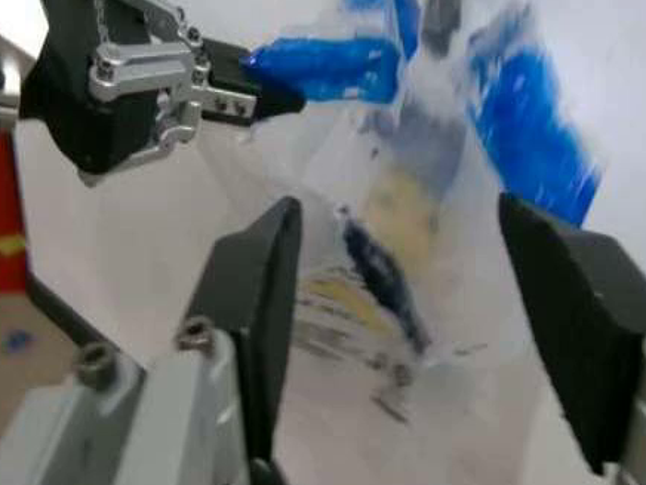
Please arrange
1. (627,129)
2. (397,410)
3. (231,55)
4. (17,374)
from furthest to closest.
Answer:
(17,374) → (397,410) → (627,129) → (231,55)

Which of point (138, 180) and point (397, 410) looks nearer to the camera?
point (397, 410)

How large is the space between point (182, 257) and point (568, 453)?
0.53 meters

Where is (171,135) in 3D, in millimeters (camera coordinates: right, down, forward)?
(-70, -37, 225)

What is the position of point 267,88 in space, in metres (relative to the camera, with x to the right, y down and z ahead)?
(-0.030, -0.063, 0.261)

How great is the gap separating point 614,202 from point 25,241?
1.04m

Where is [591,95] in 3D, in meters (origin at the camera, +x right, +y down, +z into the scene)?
(0.211, -0.086, 0.359)

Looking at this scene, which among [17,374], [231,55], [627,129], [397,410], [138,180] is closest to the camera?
[231,55]

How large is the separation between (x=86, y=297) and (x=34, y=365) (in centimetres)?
13.2

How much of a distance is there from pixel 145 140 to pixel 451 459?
435 millimetres

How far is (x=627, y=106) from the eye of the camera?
0.35m

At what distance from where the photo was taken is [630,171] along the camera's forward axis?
1.170ft

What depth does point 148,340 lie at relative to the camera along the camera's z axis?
814mm

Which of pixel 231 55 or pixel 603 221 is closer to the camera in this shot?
pixel 231 55

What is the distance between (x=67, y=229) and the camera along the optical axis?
2.892ft

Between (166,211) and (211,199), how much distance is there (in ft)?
0.32

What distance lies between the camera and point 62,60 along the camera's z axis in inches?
6.97

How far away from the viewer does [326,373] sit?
60.0cm

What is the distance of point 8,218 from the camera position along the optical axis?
3.221ft

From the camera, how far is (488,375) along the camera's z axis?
44.5cm

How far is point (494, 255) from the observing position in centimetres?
40.7

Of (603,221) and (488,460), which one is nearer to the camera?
(603,221)

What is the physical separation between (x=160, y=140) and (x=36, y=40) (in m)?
0.06
